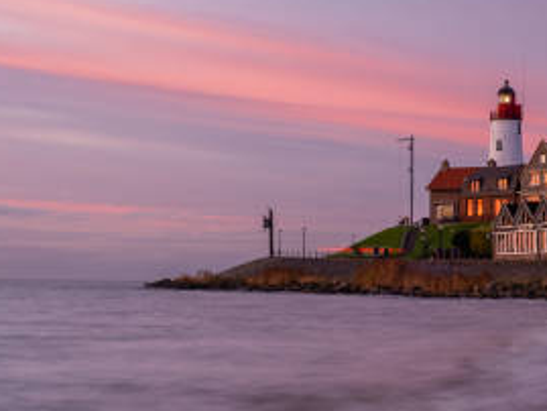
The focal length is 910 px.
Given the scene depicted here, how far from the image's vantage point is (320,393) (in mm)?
19351

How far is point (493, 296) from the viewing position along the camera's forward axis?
67.3m

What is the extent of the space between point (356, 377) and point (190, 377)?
440 cm

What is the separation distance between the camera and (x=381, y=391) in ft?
62.9

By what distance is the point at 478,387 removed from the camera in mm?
18539

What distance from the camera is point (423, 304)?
61749 mm

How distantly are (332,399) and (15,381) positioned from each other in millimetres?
9014

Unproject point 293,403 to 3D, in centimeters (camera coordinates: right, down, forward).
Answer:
(41, 388, 1801)

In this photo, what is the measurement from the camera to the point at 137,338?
38.0 meters

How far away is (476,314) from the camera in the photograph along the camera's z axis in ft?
153

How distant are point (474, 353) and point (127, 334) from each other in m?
18.7

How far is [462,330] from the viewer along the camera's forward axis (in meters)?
35.9

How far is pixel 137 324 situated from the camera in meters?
48.7

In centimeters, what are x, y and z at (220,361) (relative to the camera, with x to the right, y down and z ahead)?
(-151, 457, 2736)

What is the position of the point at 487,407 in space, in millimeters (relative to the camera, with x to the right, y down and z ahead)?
(3655, 3485, 15381)

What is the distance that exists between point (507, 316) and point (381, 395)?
26.7 metres

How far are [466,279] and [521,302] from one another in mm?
17971

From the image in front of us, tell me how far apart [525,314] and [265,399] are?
2858cm
